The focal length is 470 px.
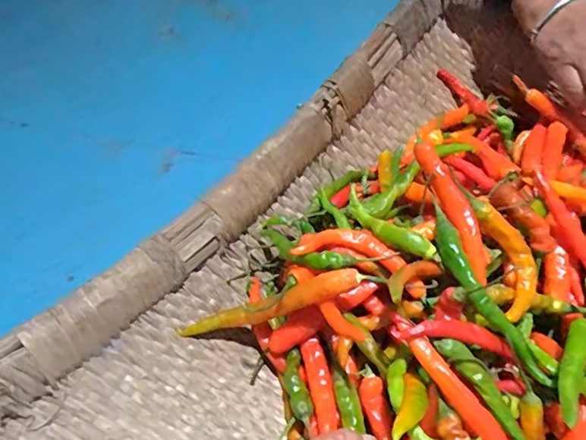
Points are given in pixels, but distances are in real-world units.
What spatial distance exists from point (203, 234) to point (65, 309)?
0.344 feet

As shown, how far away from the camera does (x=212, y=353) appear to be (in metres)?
0.356

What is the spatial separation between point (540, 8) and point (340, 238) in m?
0.307

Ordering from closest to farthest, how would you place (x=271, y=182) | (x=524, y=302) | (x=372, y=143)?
(x=524, y=302) < (x=271, y=182) < (x=372, y=143)

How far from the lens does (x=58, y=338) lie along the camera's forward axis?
29.9 cm

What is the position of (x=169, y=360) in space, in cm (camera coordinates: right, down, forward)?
(-8.9, 10.1, 34.1)

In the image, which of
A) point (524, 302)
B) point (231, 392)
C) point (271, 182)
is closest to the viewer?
point (524, 302)

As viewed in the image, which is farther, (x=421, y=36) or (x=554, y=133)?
(x=421, y=36)

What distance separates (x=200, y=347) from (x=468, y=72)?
0.435 meters

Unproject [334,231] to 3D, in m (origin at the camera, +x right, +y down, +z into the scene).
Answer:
(0.029, 0.008, 0.329)

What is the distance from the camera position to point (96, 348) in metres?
0.317

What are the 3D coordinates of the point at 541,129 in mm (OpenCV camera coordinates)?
(230, -84, 437)

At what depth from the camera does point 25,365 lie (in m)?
0.288

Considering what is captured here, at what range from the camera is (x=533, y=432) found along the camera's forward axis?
28.4 cm

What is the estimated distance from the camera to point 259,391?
1.145 ft

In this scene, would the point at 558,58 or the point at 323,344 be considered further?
the point at 558,58

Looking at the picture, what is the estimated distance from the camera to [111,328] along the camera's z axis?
321 millimetres

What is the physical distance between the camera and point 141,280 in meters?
0.329

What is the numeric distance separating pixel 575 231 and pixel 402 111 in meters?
0.222

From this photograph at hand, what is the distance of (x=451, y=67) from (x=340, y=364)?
1.240 feet

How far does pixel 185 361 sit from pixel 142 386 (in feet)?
0.111

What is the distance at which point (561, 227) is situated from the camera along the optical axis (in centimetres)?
34.2

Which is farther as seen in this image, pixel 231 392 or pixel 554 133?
pixel 554 133
